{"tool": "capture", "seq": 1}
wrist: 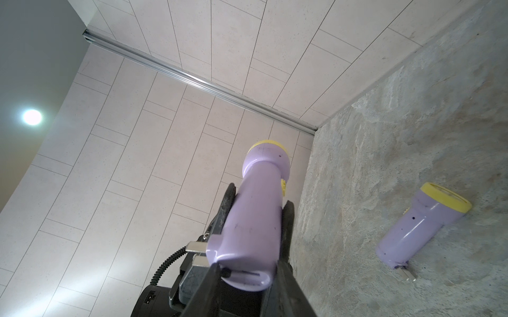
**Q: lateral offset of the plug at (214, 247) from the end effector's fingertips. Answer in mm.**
20 millimeters to the left

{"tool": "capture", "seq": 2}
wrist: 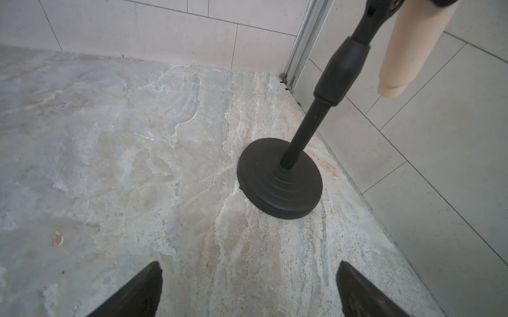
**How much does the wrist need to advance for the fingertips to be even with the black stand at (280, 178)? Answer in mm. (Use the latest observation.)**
approx. 136 millimeters

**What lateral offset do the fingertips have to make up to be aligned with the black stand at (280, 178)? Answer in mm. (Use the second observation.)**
42 millimeters to the right

